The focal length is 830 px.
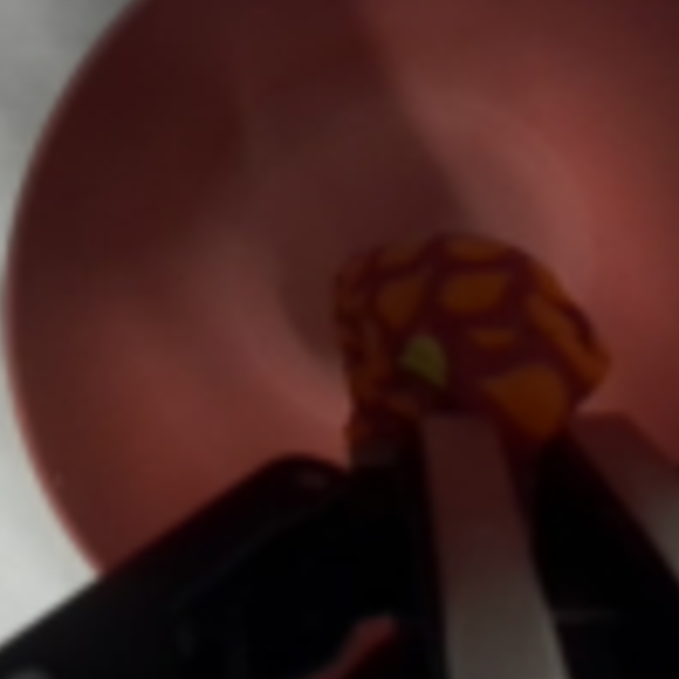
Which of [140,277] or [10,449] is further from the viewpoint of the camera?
[10,449]

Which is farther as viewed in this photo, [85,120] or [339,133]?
[339,133]

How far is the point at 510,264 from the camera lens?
14.4 cm

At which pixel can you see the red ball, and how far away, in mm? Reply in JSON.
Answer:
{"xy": [462, 332], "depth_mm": 134}

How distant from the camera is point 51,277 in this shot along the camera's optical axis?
167 millimetres

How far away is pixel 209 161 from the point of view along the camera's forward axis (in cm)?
19.9

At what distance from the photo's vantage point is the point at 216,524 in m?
0.10

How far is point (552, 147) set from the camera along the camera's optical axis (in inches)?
8.21

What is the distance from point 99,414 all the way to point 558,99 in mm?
132

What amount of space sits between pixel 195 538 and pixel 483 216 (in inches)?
5.47

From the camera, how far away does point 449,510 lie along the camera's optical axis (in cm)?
9.7

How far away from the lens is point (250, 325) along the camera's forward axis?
218 millimetres

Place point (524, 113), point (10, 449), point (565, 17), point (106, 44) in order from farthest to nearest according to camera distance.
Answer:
1. point (10, 449)
2. point (524, 113)
3. point (565, 17)
4. point (106, 44)

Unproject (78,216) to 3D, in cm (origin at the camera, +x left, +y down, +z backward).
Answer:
(5.5, -2.6, -17.0)

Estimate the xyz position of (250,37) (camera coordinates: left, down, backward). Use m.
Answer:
(0.019, -0.065, -0.174)

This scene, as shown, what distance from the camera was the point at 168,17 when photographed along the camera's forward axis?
5.89 inches

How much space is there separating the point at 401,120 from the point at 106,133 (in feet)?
0.25

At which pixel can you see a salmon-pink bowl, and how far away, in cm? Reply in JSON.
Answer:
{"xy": [181, 161], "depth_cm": 19.2}

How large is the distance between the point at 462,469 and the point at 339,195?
0.12 metres
